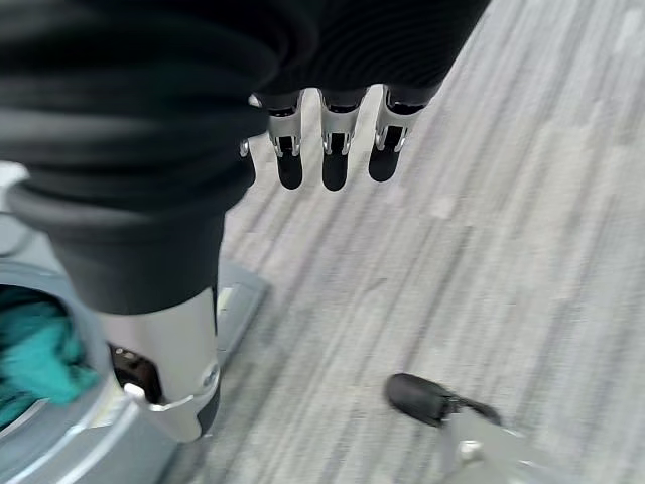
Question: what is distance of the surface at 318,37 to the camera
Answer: 6.9cm

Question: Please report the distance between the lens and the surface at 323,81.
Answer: 8.4cm

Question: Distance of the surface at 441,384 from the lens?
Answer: 54.9cm

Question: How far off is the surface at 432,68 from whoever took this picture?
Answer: 8.6cm

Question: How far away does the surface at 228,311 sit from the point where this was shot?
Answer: 65.5cm

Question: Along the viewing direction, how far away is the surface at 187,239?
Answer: 6.9cm

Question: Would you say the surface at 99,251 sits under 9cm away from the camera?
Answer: yes

